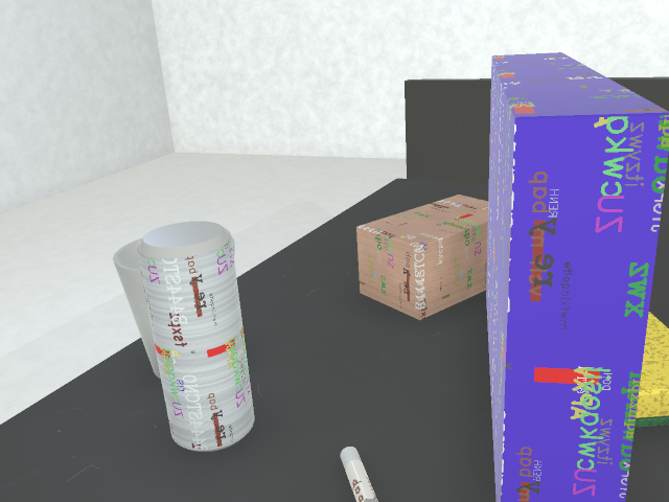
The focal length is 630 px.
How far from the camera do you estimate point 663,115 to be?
218mm

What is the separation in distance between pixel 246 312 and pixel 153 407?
14.9cm

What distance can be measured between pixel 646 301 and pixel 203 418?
9.88 inches

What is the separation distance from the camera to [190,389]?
368 mm

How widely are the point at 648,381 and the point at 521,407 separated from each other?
16.0 cm

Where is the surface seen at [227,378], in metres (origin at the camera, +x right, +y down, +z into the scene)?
(-0.063, 0.075, 0.374)

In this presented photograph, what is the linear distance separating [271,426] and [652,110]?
0.290 meters

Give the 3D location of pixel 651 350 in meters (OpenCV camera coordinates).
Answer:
(0.209, 0.066, 0.416)

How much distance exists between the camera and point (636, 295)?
24.2 centimetres

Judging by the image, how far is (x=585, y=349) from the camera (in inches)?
10.02

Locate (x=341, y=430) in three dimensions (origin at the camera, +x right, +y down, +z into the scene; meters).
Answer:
(0.004, 0.113, 0.400)

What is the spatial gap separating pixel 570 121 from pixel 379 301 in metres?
0.359

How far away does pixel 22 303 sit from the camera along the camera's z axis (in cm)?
218.5

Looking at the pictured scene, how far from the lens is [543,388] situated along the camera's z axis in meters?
0.264

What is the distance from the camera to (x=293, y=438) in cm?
39.5

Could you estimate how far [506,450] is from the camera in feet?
0.915

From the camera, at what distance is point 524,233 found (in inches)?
9.54

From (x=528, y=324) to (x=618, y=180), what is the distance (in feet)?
0.217
